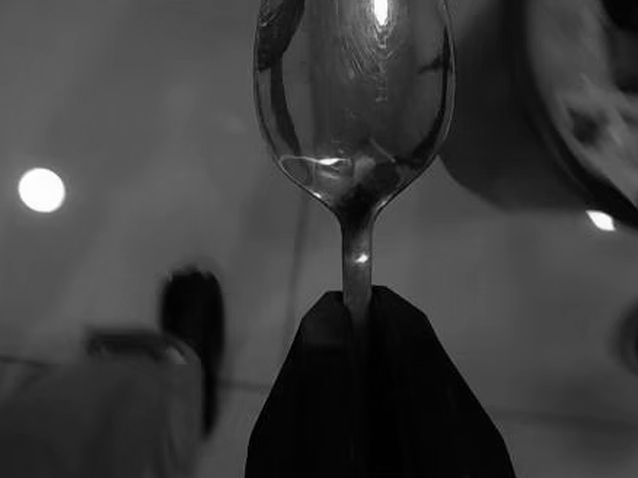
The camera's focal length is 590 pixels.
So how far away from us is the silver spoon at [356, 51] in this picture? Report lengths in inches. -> 4.5
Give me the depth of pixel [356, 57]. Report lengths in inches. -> 4.5
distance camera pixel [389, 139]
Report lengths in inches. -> 4.6
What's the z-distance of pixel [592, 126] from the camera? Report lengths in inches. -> 16.6
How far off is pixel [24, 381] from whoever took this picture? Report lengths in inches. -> 24.9
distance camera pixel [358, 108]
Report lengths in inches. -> 4.6
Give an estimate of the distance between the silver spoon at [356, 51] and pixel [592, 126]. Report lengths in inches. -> 14.2
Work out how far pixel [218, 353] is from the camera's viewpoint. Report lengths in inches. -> 25.4
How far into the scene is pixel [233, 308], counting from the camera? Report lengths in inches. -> 25.8
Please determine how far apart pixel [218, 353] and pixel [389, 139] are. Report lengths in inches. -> 22.1
